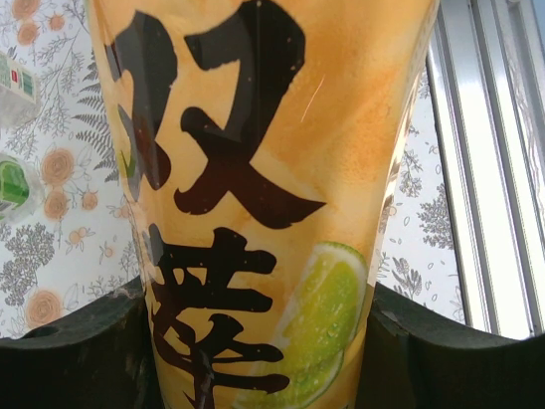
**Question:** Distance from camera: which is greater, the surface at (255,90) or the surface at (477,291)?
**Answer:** The surface at (477,291).

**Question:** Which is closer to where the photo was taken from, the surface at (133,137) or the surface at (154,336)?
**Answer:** The surface at (133,137).

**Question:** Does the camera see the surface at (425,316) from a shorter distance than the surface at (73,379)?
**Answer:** No.

